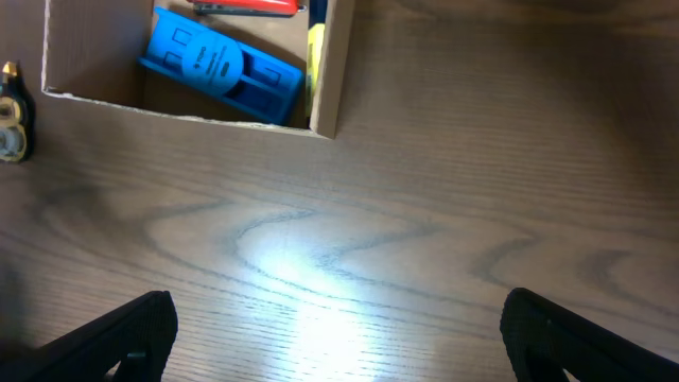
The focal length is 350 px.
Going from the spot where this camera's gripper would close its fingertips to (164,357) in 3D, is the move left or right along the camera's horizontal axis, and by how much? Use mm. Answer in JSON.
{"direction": "left", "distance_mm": 45}

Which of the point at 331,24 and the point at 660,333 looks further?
the point at 660,333

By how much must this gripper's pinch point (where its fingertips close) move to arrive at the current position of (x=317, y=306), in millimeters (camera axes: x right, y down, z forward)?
(-18, 77, 234)

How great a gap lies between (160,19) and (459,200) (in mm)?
307

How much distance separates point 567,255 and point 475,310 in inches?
3.67

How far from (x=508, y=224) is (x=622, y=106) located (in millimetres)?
134

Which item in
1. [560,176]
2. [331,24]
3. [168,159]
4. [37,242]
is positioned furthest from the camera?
[37,242]

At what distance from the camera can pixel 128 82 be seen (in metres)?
0.30

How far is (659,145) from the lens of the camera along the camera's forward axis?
28.5 centimetres

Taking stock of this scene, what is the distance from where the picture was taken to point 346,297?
325 millimetres

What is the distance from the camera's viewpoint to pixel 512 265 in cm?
30.6

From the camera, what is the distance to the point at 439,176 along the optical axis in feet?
1.00

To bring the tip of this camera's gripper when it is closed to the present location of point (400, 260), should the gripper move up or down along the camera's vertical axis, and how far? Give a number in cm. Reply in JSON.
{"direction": "down", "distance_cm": 3.0}

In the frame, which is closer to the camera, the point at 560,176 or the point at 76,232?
the point at 560,176

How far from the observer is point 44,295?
0.36m

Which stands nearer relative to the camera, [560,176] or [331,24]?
[331,24]

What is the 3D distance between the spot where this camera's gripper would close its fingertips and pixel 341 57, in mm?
220

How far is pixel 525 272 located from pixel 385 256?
4.92 inches

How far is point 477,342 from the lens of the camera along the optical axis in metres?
0.32

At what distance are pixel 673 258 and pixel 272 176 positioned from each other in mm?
356

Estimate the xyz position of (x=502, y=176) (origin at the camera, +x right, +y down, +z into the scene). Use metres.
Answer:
(0.145, -0.011, 0.300)

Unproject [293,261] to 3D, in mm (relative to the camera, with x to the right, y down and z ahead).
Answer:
(-41, 68, 327)

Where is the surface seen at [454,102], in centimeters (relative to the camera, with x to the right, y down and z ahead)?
(10.3, -7.6, 29.8)

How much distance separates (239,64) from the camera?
285mm

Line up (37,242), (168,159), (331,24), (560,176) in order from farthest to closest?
1. (37,242)
2. (168,159)
3. (560,176)
4. (331,24)

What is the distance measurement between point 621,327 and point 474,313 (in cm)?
12.6

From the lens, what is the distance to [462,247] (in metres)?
0.31
